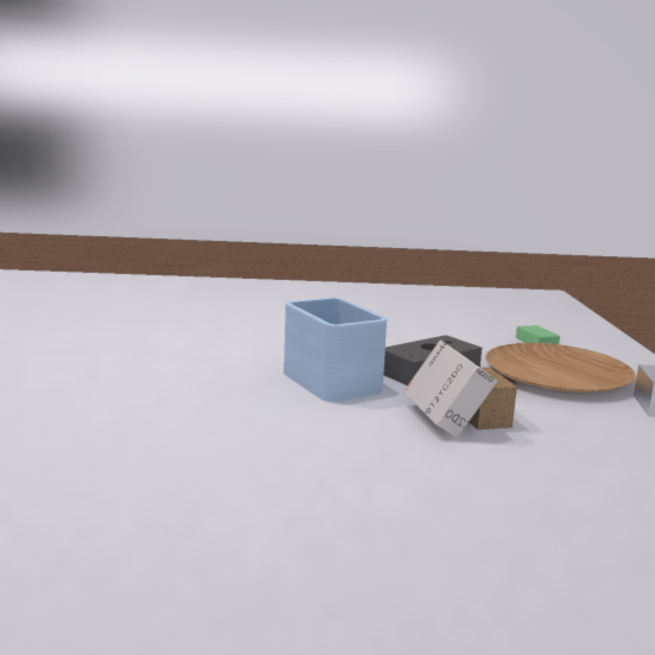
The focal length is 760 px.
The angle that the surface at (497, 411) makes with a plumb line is 0 deg.
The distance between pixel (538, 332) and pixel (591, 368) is 118 millimeters.
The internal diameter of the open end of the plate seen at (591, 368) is 179 millimeters.
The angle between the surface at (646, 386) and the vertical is 0 deg.
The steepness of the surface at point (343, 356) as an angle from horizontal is 90 deg.
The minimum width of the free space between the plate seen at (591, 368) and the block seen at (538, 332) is 20 millimeters.
